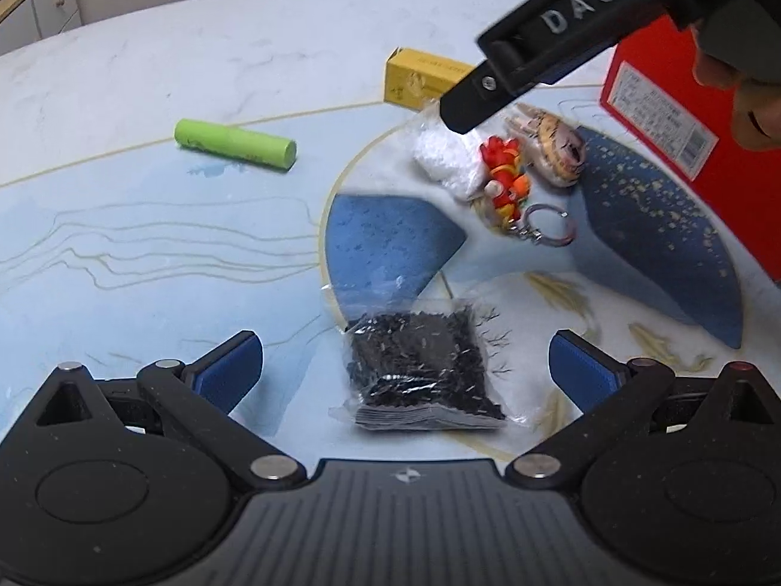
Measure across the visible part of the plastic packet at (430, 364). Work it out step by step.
Real size ≈ 5.1 cm
Endpoints: (347, 366), (487, 363)
Size in pixels = √((487 − 347)² + (366 − 363)²) = 140 px
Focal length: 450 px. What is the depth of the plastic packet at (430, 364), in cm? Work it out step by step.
Distance = focal length × real size ÷ size in pixels = 450 × 5.1 ÷ 140 = 16.4 cm
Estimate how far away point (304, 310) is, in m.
0.19
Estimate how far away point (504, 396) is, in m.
0.17
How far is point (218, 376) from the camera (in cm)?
10.5
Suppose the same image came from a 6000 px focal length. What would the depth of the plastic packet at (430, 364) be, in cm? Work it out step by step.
Distance = focal length × real size ÷ size in pixels = 6000 × 5.1 ÷ 140 = 218.6 cm
